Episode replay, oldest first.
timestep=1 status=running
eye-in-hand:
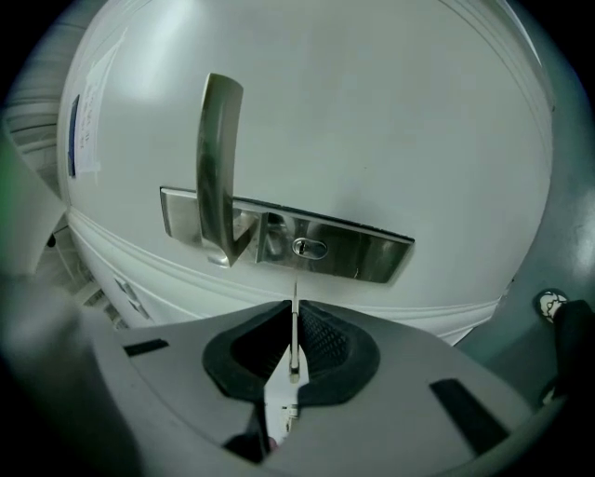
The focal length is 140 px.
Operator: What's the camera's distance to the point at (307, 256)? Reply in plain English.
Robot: Roughly 16.0 cm from the viewpoint.
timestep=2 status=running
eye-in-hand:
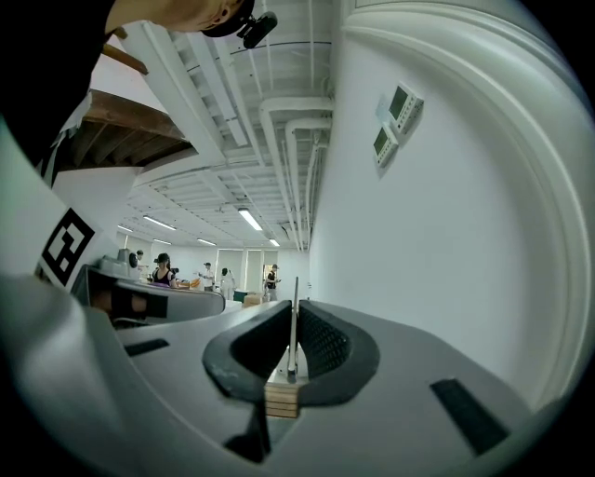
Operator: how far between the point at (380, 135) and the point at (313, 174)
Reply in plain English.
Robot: They're about 132.5 cm apart.
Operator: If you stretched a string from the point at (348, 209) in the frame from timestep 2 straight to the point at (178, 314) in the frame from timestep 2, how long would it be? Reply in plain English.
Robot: Approximately 69.2 cm.
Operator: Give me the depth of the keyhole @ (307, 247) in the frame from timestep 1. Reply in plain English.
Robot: 15.4 cm or so.
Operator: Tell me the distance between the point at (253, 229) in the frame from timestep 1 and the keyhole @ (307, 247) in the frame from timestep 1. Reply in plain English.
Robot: Around 6.2 cm, point to point.
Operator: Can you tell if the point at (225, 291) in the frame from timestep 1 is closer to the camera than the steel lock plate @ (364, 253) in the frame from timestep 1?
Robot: No
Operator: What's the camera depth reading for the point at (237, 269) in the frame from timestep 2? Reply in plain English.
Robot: It's roughly 395.9 cm from the lens.
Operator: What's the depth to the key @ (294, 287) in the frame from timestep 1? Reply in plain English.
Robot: It's about 19.4 cm away.
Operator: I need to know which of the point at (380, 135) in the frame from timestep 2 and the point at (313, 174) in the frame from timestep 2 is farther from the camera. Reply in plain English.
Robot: The point at (313, 174) in the frame from timestep 2 is the more distant one.
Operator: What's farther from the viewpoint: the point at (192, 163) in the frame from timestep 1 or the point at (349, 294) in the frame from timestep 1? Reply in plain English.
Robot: The point at (349, 294) in the frame from timestep 1 is deeper.
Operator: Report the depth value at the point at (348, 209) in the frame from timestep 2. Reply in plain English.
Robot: Maybe 65.6 cm.
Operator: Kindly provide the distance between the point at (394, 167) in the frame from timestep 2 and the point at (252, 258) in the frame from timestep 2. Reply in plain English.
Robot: Approximately 426.1 cm.
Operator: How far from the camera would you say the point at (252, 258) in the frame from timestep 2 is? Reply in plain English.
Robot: It's roughly 412.6 cm from the lens.
